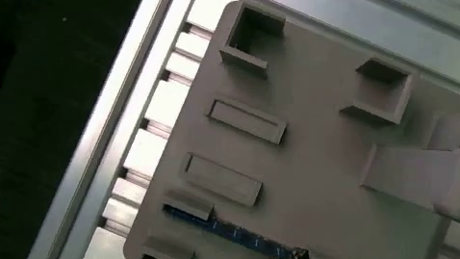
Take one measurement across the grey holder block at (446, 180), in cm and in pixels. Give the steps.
Actual span: about 2.7 cm
Endpoints: (435, 211), (459, 148)
Span in the image = sqrt((459 - 435)^2 + (211 - 148)^2) = 67 px
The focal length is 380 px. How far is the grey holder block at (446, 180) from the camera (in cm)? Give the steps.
Depth = focal length * actual span / span in the image = 380 * 2.7 / 67 = 15.3 cm
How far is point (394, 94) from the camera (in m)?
0.261
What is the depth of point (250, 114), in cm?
27.1
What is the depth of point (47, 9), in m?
1.094
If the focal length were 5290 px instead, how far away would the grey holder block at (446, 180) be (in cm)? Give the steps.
Depth = focal length * actual span / span in the image = 5290 * 2.7 / 67 = 213.2 cm
